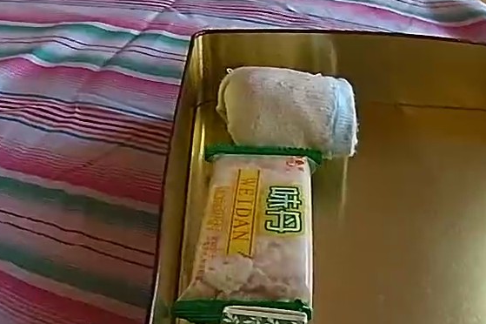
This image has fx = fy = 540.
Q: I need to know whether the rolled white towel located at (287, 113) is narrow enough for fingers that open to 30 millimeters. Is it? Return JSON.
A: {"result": false}
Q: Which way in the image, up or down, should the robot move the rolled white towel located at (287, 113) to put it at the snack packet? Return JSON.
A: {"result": "down"}
